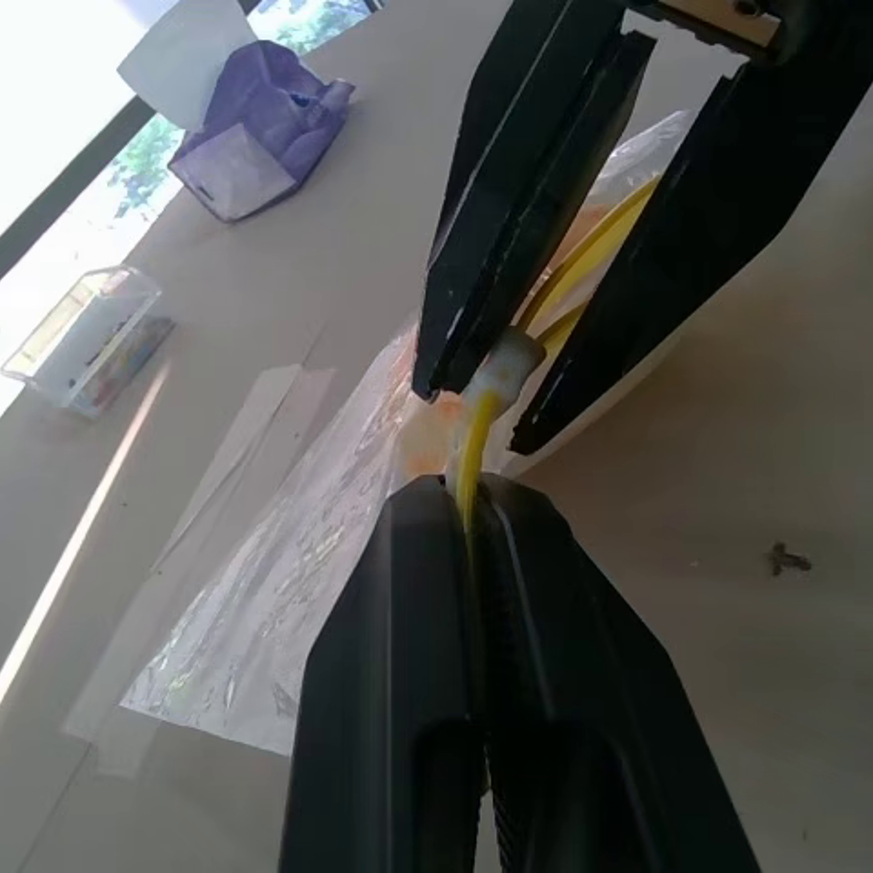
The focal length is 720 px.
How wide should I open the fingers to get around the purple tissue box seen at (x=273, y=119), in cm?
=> 8.0 centimeters.
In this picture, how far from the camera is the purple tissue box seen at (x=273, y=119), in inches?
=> 18.8 inches.
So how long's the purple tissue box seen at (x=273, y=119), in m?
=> 0.125 meters.
